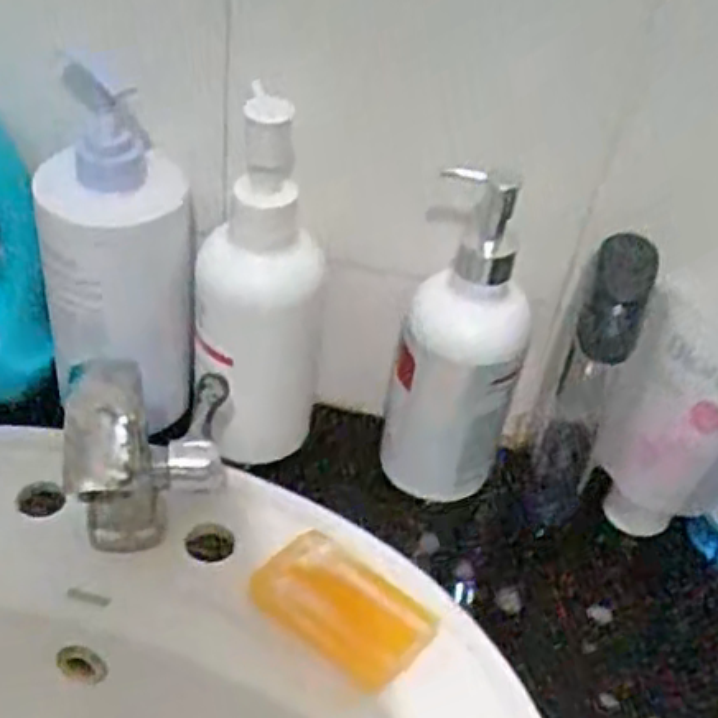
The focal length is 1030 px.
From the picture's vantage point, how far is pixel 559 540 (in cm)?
61.3

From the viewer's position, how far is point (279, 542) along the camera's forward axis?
55.2cm

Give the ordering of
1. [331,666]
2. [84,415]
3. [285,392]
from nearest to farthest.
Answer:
[84,415], [331,666], [285,392]

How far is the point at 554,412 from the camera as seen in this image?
2.053ft

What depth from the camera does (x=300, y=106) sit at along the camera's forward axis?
19.47 inches

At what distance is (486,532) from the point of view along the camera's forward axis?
0.616 meters

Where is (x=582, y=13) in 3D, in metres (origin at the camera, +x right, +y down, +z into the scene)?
(0.098, -0.151, 0.484)

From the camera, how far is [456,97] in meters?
0.513

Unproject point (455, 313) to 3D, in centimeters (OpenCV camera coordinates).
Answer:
(5.0, -2.3, 55.2)

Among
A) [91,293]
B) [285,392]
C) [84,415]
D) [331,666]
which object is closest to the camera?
[84,415]

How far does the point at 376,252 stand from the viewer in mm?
583

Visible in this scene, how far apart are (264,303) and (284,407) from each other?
11.3 centimetres

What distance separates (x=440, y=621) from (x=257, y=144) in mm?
258

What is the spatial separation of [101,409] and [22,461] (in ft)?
0.498

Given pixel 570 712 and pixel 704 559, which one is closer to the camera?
pixel 570 712

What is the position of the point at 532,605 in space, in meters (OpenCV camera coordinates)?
(0.099, 0.141, 0.583)

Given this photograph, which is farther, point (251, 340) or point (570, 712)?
point (251, 340)

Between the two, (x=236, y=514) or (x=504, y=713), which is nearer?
(x=504, y=713)

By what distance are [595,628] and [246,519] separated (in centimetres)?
20.4

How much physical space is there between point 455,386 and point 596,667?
0.559 feet

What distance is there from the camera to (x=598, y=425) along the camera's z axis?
0.615 meters

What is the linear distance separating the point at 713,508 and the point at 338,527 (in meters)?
0.213

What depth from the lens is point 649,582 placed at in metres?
0.596
